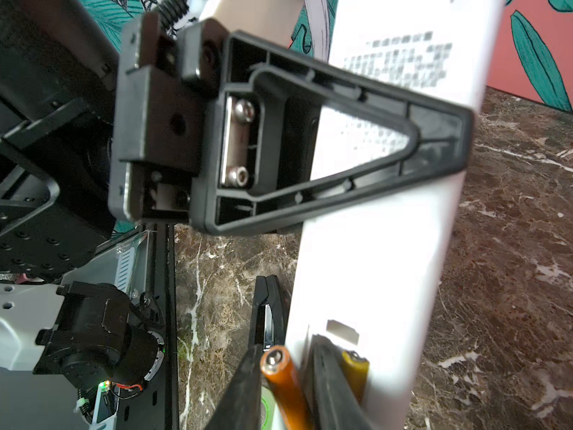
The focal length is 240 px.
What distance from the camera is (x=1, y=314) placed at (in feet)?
0.690

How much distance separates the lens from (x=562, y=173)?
0.337 meters

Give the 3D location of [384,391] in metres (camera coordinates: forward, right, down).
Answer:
(0.075, 0.031, 0.053)

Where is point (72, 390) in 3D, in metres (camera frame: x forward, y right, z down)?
(0.357, -0.327, 0.250)

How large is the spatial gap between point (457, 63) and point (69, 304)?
0.355 metres

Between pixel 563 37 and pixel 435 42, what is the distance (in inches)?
22.18

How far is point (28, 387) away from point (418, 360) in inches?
23.69

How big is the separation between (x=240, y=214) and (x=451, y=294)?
0.304 metres

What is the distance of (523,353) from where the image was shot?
235mm

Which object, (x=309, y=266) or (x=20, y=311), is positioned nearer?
(x=309, y=266)

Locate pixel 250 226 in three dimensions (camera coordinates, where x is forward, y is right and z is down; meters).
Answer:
(0.083, -0.012, 0.004)

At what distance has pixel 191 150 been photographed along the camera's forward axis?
0.086 m

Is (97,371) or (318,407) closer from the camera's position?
(318,407)

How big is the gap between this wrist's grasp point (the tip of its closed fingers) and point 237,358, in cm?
26.3

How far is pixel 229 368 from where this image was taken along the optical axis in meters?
0.309

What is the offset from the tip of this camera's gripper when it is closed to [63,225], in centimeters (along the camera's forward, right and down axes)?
(4.6, -12.7, -4.7)

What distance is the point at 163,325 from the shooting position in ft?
1.148

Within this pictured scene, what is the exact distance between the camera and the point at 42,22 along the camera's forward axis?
0.101 m

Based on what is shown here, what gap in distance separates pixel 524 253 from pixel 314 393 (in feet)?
1.153

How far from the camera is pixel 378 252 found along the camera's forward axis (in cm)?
7.8

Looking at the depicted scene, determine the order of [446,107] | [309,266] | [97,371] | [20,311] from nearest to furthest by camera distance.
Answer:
[446,107] → [309,266] → [20,311] → [97,371]

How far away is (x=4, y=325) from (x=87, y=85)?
233 millimetres

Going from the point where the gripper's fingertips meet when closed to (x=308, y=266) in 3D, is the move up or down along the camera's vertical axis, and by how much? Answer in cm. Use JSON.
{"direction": "up", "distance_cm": 3.5}

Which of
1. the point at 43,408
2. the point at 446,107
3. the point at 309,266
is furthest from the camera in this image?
the point at 43,408

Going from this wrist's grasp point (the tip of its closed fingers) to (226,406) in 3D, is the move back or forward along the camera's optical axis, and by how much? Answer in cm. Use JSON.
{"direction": "back", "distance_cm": 3.1}

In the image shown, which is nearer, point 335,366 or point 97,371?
point 335,366

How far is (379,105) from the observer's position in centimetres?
7.4
